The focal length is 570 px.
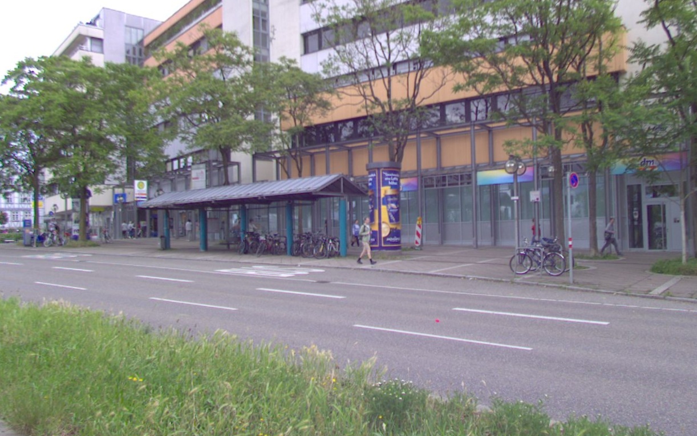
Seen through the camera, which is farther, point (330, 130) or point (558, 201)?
point (330, 130)

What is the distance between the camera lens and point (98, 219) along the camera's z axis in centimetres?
6601

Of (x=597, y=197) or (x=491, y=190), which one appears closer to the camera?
(x=597, y=197)

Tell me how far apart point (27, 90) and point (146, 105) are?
47.6 ft

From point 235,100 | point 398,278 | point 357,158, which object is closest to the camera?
point 398,278

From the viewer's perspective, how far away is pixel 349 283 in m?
17.6

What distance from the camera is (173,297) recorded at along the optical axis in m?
13.5

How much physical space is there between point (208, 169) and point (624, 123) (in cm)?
3565

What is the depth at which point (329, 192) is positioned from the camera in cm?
2799

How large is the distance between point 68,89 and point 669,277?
38.9 metres

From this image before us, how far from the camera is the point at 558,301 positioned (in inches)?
509

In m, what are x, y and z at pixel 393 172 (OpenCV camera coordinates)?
(2.06, -1.98, 25.22)

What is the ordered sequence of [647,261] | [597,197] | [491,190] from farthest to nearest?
[491,190] → [597,197] → [647,261]

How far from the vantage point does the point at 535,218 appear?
29862mm

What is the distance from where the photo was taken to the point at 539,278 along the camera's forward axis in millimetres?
16701

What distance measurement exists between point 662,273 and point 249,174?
32.9 meters

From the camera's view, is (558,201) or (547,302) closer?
(547,302)

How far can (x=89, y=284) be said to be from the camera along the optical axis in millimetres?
16778

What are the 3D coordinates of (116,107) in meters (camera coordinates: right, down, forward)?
(-15.29, -7.11, 38.67)

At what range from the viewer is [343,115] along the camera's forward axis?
38.0 metres

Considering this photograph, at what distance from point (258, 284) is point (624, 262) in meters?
14.1

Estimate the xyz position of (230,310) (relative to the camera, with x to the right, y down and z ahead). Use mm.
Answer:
(-2249, 1721, 11076)

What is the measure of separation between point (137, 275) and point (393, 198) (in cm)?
1093
